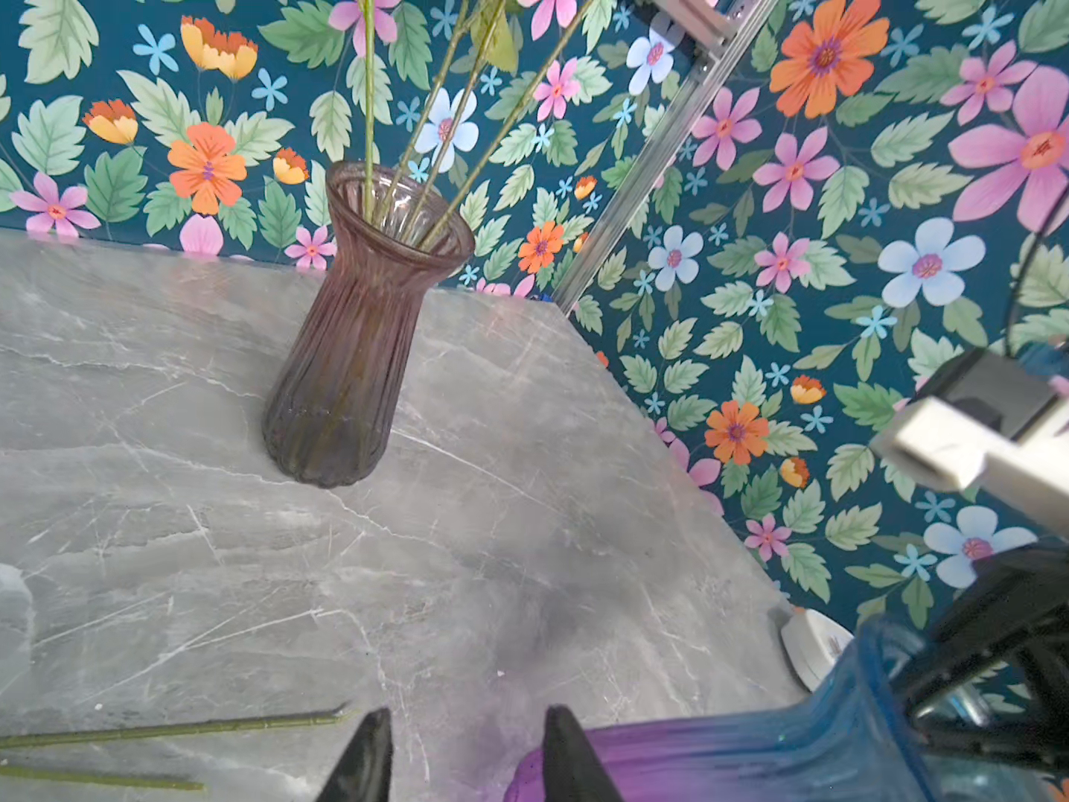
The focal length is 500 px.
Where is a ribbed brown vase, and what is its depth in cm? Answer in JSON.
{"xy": [350, 348], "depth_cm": 34.5}
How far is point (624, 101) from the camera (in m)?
0.700
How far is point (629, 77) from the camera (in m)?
0.674
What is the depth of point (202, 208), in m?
0.524
